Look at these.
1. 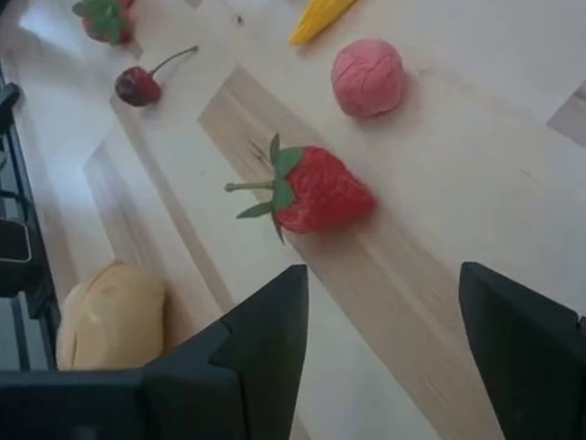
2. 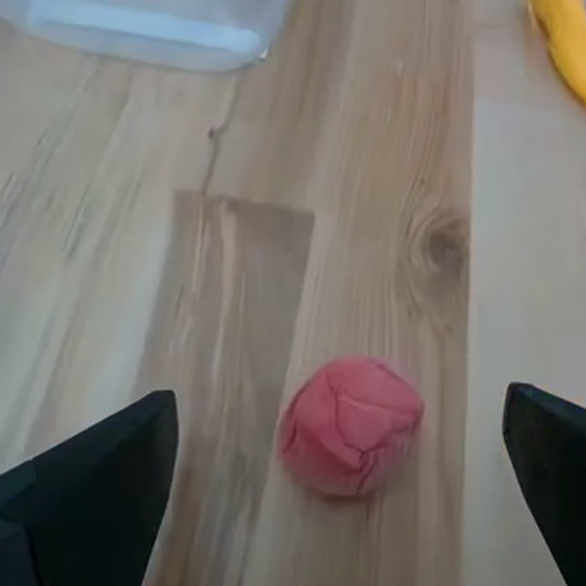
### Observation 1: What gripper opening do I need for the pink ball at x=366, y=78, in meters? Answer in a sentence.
In reality, the pink ball at x=366, y=78 is 0.03 meters wide.

